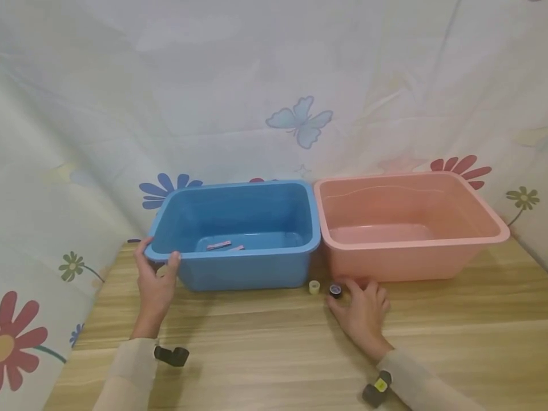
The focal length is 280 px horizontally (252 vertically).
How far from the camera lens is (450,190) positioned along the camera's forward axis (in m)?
0.630

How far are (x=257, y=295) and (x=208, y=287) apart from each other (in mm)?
110

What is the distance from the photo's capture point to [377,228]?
2.420 ft

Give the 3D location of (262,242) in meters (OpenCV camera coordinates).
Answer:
(-0.030, 0.111, 0.749)

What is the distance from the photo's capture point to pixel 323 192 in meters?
0.680

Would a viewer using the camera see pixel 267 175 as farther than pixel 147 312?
Yes

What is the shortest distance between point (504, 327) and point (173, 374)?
23.97 inches

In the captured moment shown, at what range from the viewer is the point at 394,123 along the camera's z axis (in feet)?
1.814

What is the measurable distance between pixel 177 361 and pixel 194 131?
449 millimetres

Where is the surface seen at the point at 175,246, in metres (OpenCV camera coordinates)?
(-0.224, 0.104, 0.631)

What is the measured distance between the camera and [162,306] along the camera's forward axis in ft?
1.554

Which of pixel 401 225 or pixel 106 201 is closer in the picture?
pixel 106 201

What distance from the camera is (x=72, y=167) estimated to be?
1.838 feet

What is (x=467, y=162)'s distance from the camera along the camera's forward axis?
62.1 centimetres

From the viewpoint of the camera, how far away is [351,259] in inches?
22.26

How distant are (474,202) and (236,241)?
0.548 meters

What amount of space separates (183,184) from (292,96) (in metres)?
0.331

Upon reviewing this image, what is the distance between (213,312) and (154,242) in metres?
0.211

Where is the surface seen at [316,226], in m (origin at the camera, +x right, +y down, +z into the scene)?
(0.081, 0.044, 0.531)

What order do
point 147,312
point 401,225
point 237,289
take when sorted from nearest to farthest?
1. point 147,312
2. point 237,289
3. point 401,225

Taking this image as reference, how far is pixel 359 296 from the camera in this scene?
20.72 inches

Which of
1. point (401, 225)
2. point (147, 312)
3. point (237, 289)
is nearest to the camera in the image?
point (147, 312)
